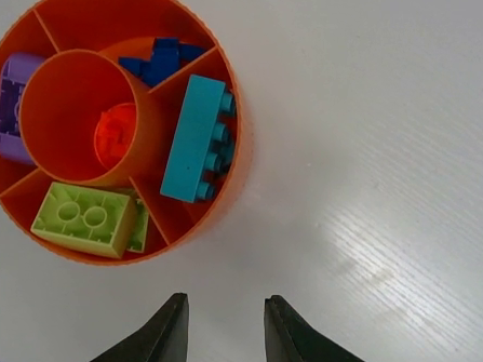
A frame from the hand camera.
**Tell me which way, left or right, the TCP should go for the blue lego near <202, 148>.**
left

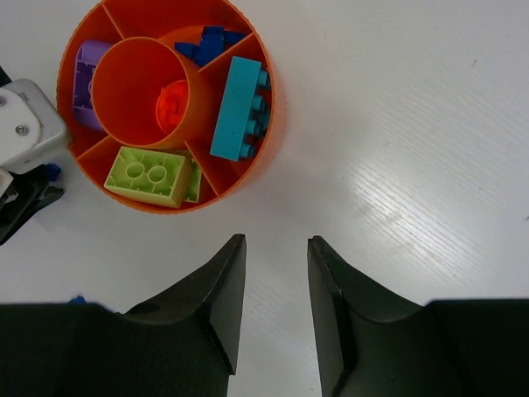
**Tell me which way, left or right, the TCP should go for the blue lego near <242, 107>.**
left

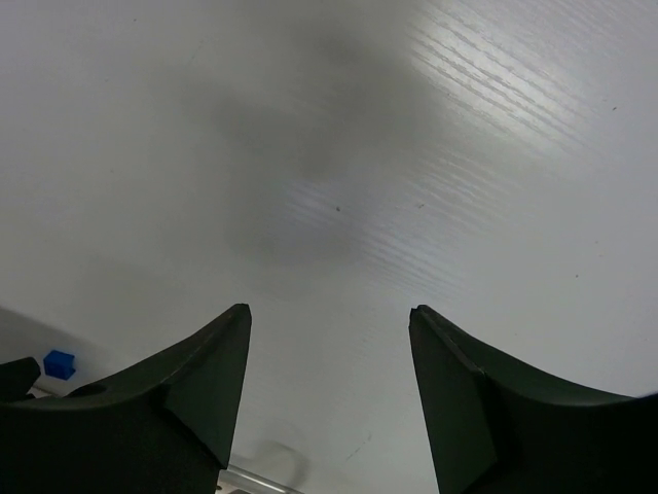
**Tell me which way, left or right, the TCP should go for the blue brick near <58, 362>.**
left

